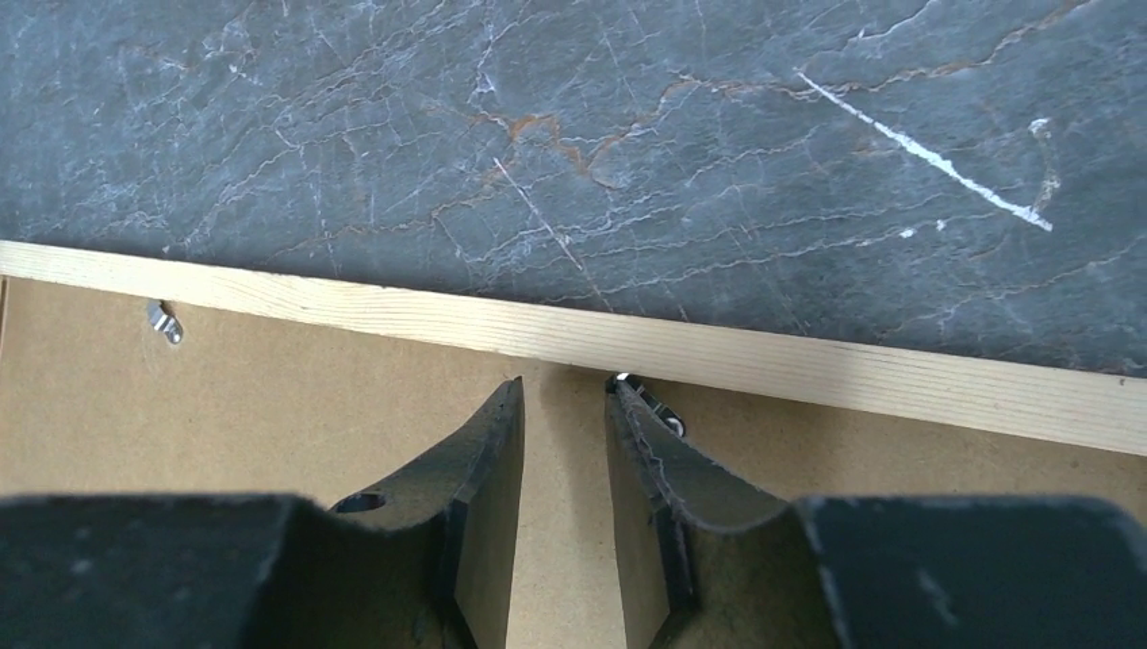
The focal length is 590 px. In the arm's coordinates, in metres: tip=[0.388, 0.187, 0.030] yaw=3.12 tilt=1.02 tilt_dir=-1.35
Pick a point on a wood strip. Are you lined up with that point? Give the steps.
Wood strip: pixel (1065, 406)
Spot straight below the gripper: (585, 390)
Offset right in the image ≈ 0.109 m
Offset up in the image ≈ -0.003 m
Image right, in the arm's axes = (cos(yaw), sin(yaw)) = (cos(3.12), sin(3.12)) = (-1.000, 0.022)
Image up, in the arm's axes = (-sin(yaw), cos(yaw)) = (-0.022, -1.000)
Move = offset right * image right + offset up * image up = 0.109 * (-1.000, 0.022) + (-0.003) * (-0.022, -1.000) = (-0.109, 0.005) m
New position = tip + move = (0.388, 0.187) + (-0.109, 0.005) = (0.279, 0.192) m
Distance to move = sqrt((-0.109)^2 + 0.005^2) = 0.109 m
Lined up (within 0.02 m)? 0.109 >= 0.02, so no
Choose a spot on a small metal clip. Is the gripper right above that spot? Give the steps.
Small metal clip: pixel (161, 318)
Spot straight below the gripper: (585, 390)
Offset right in the image ≈ -0.175 m
Offset up in the image ≈ 0.026 m
Image right, in the arm's axes = (cos(yaw), sin(yaw)) = (cos(3.12), sin(3.12)) = (-1.000, 0.022)
Image up, in the arm's axes = (-sin(yaw), cos(yaw)) = (-0.022, -1.000)
Move = offset right * image right + offset up * image up = -0.175 * (-1.000, 0.022) + 0.026 * (-0.022, -1.000) = (0.174, -0.030) m
New position = tip + move = (0.388, 0.187) + (0.174, -0.030) = (0.562, 0.157) m
Distance to move = sqrt(0.174^2 + (-0.030)^2) = 0.177 m
Lined up (within 0.02 m)? 0.177 >= 0.02, so no
